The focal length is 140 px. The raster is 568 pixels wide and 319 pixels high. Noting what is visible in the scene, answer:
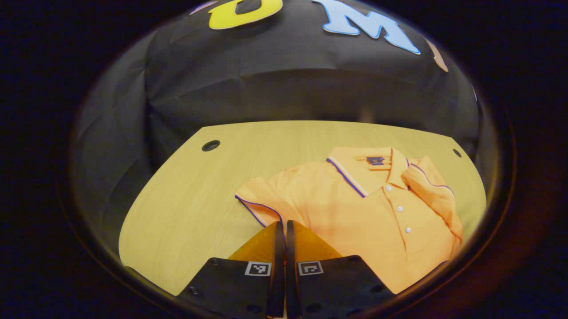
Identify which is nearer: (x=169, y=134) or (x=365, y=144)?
(x=365, y=144)

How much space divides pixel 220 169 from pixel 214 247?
18.5cm

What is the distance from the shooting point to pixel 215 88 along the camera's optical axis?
0.41 meters

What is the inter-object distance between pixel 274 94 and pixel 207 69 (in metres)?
0.30

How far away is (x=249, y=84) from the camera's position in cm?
39.6

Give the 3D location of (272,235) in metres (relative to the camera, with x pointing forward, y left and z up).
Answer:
(0.108, 0.010, -0.073)

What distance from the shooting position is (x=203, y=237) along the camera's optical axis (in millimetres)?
160

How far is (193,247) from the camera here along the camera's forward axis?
0.14 meters

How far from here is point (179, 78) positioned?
1.265 ft

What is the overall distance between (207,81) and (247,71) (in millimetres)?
170

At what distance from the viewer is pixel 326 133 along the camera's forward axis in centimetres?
36.8

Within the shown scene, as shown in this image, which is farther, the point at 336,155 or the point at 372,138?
the point at 372,138

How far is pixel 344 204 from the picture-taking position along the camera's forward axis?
18.9 centimetres

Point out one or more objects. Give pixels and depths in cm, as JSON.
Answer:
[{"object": "orange polo shirt", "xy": [354, 212], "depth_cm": 17.5}, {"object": "wooden table", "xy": [187, 208], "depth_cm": 20.3}, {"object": "collar", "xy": [368, 166], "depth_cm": 24.1}]

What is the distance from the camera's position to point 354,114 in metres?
0.41

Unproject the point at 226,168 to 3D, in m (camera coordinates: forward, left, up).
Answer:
(0.287, 0.122, -0.015)

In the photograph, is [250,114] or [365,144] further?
[250,114]

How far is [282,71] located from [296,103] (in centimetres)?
13.0
